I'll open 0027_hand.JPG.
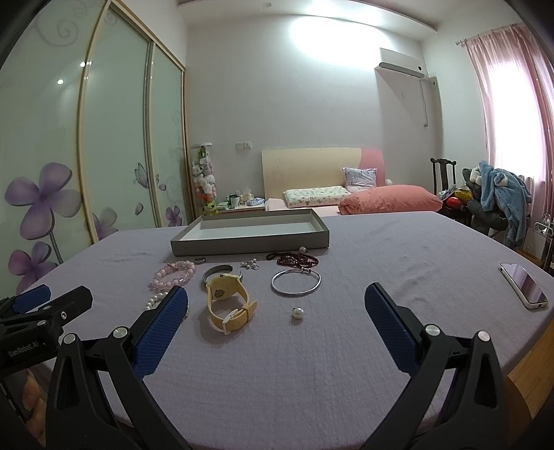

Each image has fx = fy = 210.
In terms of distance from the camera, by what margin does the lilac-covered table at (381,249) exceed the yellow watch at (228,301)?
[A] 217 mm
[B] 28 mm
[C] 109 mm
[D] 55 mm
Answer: C
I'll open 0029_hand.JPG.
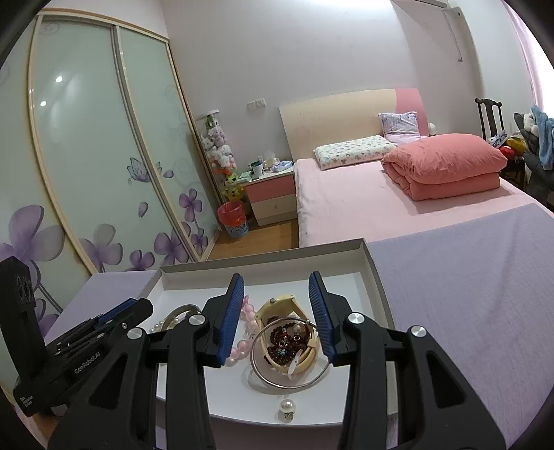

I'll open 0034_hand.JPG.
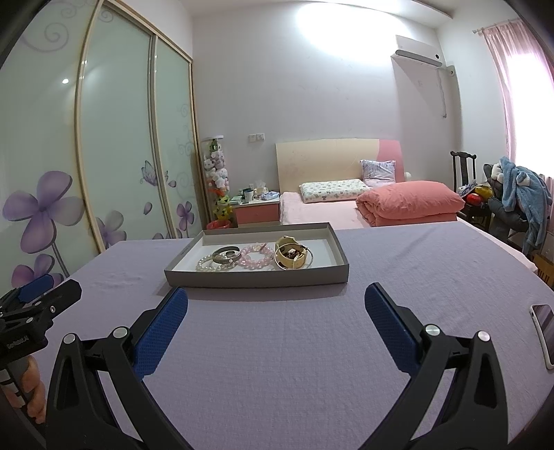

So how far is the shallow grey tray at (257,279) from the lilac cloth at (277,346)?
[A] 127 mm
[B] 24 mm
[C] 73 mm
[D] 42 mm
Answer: A
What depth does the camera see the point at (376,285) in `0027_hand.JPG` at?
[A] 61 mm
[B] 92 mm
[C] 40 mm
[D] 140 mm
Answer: B
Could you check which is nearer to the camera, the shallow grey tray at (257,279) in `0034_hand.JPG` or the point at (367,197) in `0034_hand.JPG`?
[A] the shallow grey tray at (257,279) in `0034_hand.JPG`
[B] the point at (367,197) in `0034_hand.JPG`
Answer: A
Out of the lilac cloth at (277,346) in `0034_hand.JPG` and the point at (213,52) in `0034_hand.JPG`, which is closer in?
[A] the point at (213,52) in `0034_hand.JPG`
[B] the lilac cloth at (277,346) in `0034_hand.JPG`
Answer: B
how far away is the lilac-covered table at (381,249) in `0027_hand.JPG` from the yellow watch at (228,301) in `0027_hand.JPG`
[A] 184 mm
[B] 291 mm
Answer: B
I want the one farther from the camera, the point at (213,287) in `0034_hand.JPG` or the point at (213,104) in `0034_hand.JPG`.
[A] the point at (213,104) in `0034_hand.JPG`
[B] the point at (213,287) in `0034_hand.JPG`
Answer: A
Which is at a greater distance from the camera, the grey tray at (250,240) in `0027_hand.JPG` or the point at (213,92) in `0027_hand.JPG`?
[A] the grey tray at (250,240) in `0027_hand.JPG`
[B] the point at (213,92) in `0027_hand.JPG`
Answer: B
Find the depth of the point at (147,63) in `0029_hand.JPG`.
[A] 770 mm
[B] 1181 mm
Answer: B
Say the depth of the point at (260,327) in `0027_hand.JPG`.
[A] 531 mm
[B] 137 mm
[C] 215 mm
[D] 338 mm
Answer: C
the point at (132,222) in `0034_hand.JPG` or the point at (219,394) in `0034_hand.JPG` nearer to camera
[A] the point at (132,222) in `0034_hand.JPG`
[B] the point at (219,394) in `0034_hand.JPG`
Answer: B
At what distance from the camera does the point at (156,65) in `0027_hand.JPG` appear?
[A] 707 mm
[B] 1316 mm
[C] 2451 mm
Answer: B
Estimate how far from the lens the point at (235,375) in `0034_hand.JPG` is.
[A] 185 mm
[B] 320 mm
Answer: A
